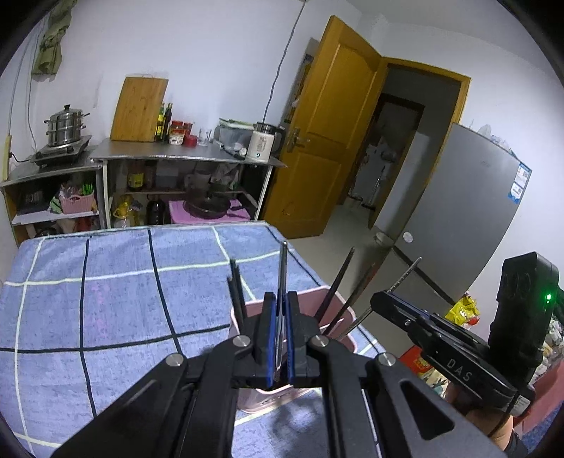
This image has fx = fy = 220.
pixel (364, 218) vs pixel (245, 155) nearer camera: pixel (245, 155)
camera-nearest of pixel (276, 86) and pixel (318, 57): pixel (318, 57)
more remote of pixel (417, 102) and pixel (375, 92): pixel (417, 102)
